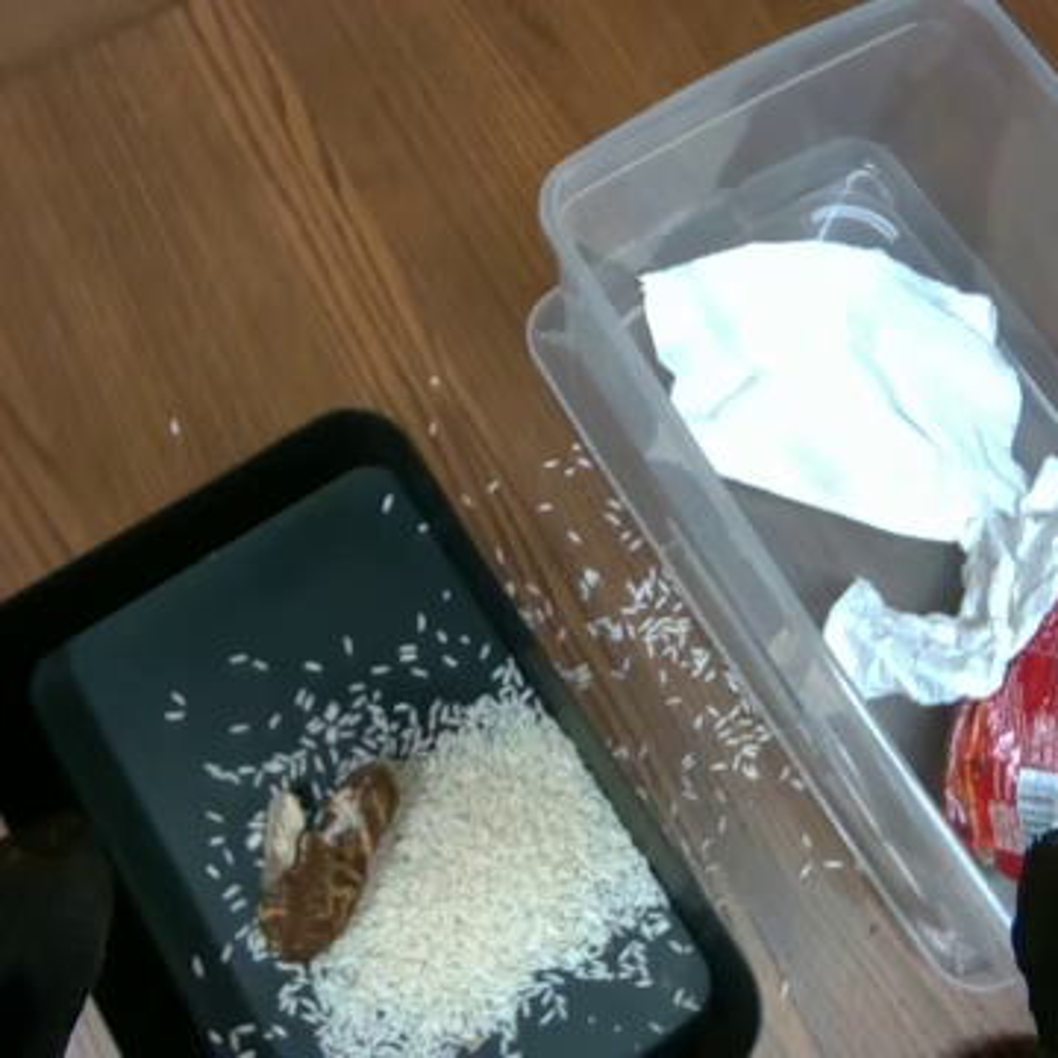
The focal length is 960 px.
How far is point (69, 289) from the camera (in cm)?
41.5
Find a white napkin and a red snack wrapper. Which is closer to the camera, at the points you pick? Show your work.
White napkin: pixel (847, 386), depth: about 38.9 cm
Red snack wrapper: pixel (1012, 780), depth: about 34.3 cm
Depths: 34.3 < 38.9
Answer: red snack wrapper
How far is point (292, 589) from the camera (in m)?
0.382
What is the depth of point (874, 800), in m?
0.354
